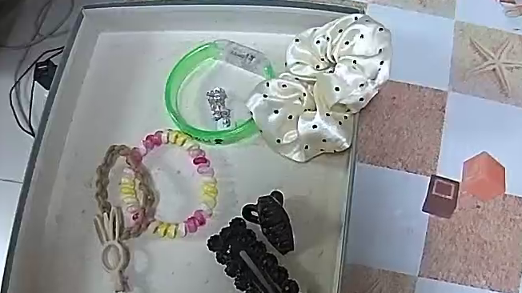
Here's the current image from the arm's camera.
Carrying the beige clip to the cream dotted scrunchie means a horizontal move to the right in the frame.
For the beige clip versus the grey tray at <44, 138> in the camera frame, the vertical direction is down.
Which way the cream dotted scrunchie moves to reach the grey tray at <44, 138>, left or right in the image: left.
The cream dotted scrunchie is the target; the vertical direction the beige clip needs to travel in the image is up.
